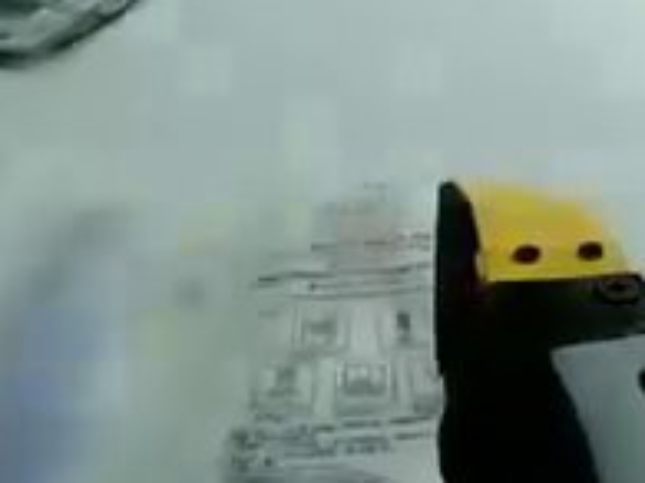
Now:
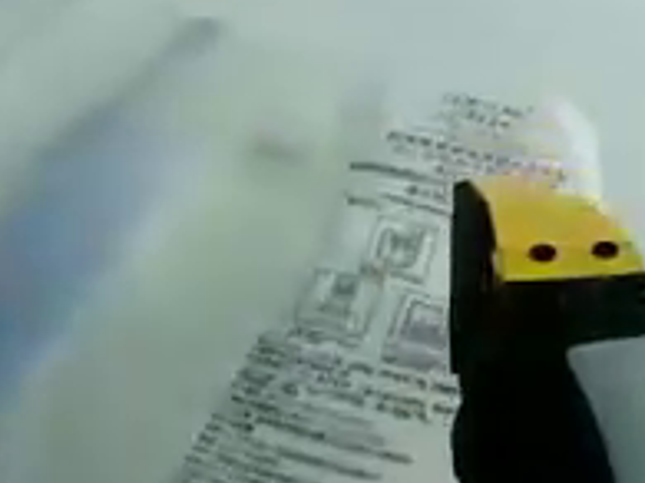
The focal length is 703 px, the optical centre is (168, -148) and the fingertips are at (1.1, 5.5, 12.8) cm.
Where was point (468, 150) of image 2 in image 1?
[352, 240]
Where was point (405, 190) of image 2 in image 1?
[307, 288]
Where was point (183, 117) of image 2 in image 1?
[99, 290]
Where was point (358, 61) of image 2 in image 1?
[238, 200]
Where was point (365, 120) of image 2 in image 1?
[258, 244]
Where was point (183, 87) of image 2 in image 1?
[92, 265]
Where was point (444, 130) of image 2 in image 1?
[329, 231]
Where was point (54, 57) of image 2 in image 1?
out of view
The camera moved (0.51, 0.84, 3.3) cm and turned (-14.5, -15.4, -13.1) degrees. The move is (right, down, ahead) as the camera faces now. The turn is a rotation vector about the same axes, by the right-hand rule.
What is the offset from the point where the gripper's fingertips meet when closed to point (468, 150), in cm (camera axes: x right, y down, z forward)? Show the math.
Same point in image 1: (352, 240)
Lens distortion: too large to triangulate
Estimated depth ≈ 15.9 cm
Right of the camera ≈ 7.8 cm
Down from the camera ≈ 7.8 cm
Offset = (right, down, depth) - fingertips = (7.8, 7.8, 15.9) - (1.1, 5.5, 12.8) = (6.7, 2.3, 3.1) cm
If I closed now, would that point be between the fingertips? no
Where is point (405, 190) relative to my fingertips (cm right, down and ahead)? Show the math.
Same point in image 1: (307, 288)
Lens distortion: too large to triangulate
Estimated depth ≈ 14.8 cm
Right of the camera ≈ 5.7 cm
Down from the camera ≈ 8.1 cm
Offset = (right, down, depth) - fingertips = (5.7, 8.1, 14.8) - (1.1, 5.5, 12.8) = (4.6, 2.6, 2.0) cm
If I closed now, would that point be between the fingertips? no
